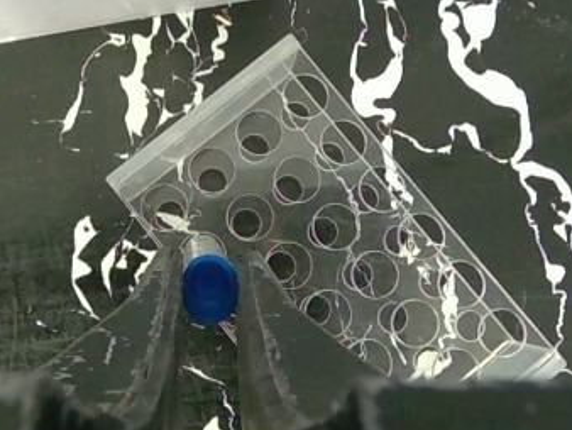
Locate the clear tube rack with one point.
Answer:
[332,219]

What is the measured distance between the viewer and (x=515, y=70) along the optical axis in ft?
0.83

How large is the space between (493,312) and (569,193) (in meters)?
0.05

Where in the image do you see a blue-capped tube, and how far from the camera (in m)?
(212,288), 0.135 m

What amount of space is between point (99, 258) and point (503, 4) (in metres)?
0.18

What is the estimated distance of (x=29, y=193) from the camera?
0.23 meters

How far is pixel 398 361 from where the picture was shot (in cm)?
23.8

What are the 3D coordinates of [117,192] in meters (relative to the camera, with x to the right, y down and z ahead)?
(-0.060, -0.008, 0.231)

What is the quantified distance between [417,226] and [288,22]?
3.48 inches

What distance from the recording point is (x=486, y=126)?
25.1 cm

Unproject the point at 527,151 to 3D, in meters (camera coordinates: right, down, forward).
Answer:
(0.088, -0.024, 0.252)

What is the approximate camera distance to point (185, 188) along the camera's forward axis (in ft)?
0.77

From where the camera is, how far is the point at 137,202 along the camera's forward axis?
0.23 meters

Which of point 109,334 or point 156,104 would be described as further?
point 156,104

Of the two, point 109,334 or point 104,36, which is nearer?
point 109,334

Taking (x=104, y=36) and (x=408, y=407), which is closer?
(x=408, y=407)

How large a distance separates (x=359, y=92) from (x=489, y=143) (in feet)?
0.17

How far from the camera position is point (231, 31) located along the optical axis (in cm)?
24.4

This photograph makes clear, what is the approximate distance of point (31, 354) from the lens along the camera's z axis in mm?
227
